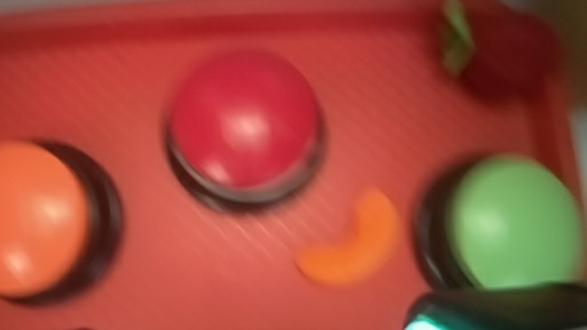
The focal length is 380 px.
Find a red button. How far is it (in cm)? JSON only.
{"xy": [245, 126], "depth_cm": 17.4}
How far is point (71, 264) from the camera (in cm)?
17.6
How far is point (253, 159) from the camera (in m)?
0.175
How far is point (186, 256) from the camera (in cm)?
20.5
